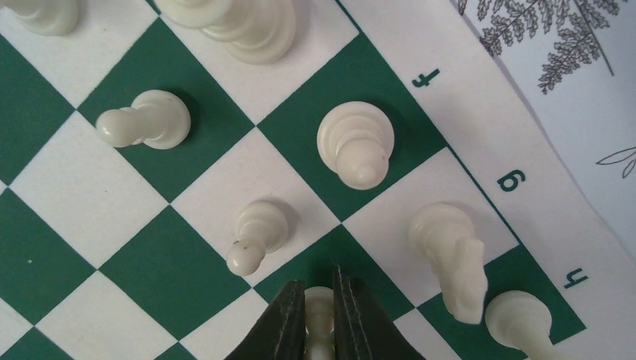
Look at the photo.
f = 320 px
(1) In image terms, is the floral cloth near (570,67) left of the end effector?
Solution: no
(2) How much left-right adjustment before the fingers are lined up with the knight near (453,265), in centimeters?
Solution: Probably 2.8cm to the right.
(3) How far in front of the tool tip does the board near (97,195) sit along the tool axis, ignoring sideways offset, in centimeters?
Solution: 1.4cm ahead.
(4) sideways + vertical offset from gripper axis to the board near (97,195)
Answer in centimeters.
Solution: You'd move 7.1cm to the left and 2.6cm up.
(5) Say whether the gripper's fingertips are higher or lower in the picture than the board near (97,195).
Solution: In the picture, the gripper's fingertips appear lower than the board near (97,195).
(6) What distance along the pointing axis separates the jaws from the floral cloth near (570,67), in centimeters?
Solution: It's 1.5cm.
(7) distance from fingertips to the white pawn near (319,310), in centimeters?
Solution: 0.4cm.
